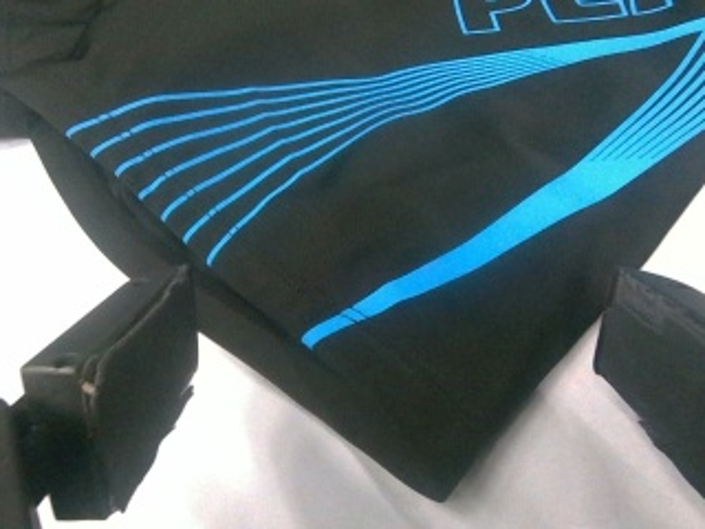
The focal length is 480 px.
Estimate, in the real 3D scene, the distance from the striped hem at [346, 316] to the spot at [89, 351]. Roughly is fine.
0.06 metres
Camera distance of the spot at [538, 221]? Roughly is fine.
0.12 metres
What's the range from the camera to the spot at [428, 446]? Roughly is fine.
0.09 metres
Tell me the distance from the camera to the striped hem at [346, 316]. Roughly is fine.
0.11 metres
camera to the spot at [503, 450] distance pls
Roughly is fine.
0.10 metres
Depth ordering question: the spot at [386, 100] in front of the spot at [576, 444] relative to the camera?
nope
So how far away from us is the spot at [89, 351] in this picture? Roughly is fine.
0.06 metres
